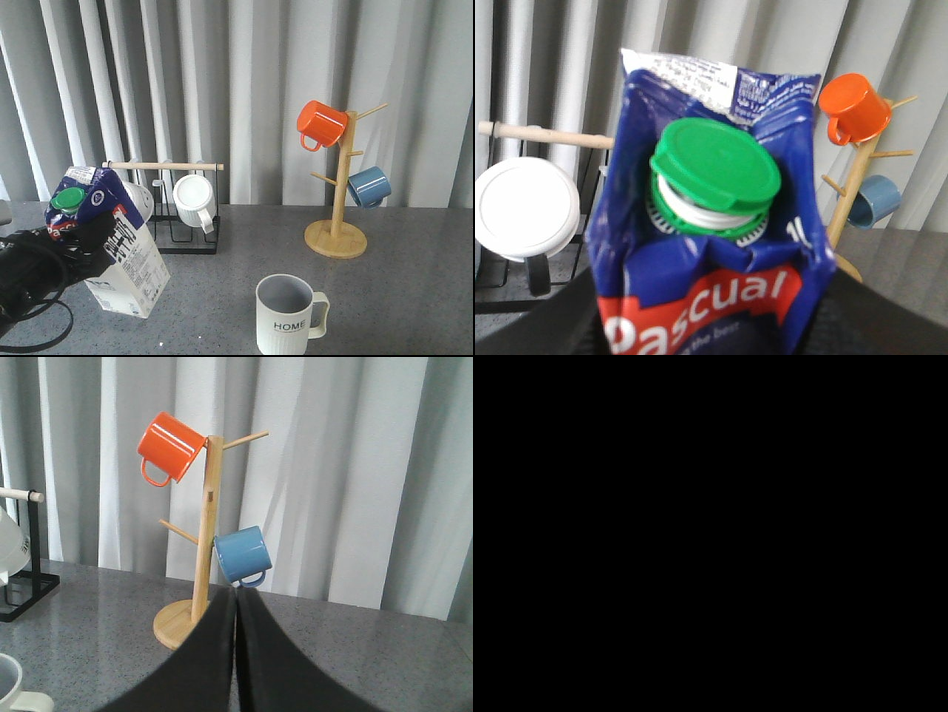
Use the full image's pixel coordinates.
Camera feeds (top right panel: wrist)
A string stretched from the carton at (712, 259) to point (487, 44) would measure 19.1 inches.
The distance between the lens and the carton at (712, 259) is 2.8 inches.
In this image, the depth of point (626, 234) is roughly 2.7 inches.
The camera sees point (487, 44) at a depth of 17.4 inches.
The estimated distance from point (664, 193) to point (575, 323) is 1.1 inches.
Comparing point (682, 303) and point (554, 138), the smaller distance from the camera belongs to point (682, 303).
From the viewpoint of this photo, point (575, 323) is 2.6 inches away.
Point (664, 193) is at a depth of 2.9 inches.
